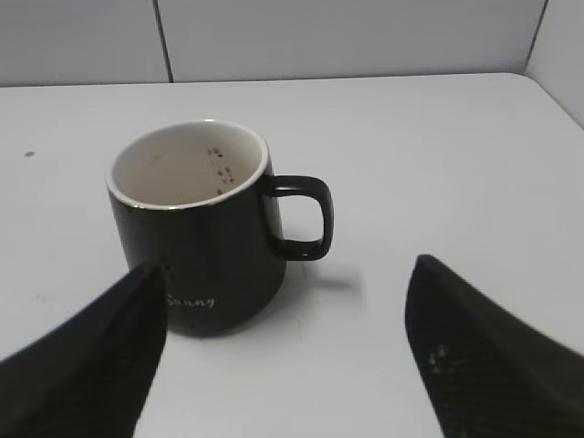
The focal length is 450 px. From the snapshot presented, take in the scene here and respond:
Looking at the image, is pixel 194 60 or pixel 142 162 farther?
pixel 194 60

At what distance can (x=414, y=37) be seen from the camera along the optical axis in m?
0.46

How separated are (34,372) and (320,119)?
14.61 inches

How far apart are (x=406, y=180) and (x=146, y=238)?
211mm

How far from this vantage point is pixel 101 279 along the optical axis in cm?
27.9

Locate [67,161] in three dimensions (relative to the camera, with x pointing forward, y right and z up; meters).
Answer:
(0.380, -0.190, 0.035)

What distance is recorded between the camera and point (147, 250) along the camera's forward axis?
8.29 inches

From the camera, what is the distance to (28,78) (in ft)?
1.62

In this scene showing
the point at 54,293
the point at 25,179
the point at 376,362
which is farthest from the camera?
the point at 25,179

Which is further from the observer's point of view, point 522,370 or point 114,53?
point 114,53

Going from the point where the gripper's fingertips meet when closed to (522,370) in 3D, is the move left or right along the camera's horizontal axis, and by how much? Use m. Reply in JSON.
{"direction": "right", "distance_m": 0.037}

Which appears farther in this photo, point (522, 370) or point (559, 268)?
point (559, 268)

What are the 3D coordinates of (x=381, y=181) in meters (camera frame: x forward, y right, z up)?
(0.346, 0.068, 0.016)

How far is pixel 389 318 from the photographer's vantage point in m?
0.25

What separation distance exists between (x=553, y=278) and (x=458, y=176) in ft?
0.35

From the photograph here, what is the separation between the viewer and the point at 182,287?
220mm

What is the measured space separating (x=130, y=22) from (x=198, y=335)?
0.35 metres

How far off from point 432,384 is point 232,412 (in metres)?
0.13

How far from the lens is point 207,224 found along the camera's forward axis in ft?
0.66

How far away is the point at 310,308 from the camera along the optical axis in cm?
25.6

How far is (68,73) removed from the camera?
490 mm

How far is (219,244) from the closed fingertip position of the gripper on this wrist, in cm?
9.4

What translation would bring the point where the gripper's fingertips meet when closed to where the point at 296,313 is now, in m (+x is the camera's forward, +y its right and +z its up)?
(0.134, 0.002, -0.038)

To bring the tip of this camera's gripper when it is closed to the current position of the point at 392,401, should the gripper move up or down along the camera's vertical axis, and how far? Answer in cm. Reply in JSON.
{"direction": "down", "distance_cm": 6.9}

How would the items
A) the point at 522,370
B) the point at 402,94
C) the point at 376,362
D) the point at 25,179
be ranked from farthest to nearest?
the point at 402,94, the point at 25,179, the point at 376,362, the point at 522,370

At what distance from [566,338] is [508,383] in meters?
0.20

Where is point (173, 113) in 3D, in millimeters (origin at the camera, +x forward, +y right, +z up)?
(437, -117, 86)
